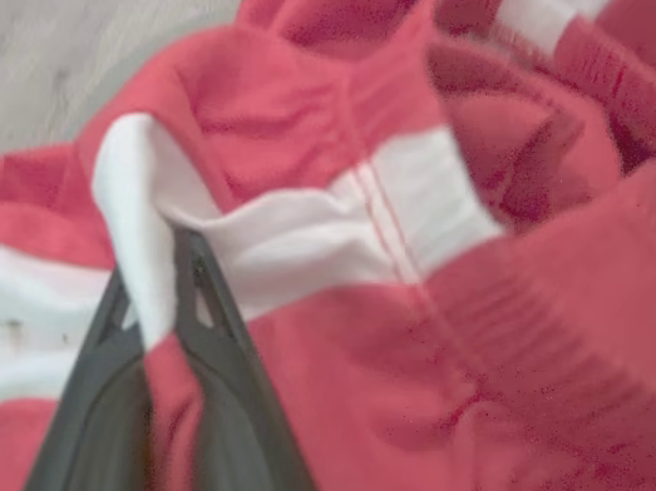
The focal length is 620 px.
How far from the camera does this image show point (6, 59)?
2.834ft

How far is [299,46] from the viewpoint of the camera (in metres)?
0.145

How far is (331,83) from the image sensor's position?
13.2cm

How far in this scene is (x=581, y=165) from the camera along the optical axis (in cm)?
14.1

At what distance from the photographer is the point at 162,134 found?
4.23 inches

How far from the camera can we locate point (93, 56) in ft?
2.751
